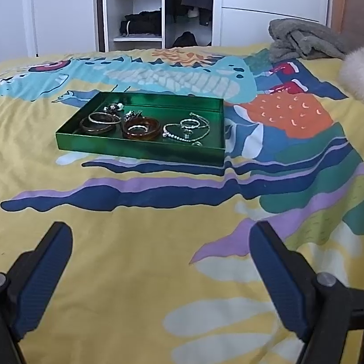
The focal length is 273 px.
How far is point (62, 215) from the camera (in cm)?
34.1
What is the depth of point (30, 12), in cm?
225.3
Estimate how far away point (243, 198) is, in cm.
34.7
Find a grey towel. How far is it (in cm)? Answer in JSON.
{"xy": [305, 39], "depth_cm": 75.8}
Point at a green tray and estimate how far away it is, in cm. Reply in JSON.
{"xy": [138, 152], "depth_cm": 45.6}
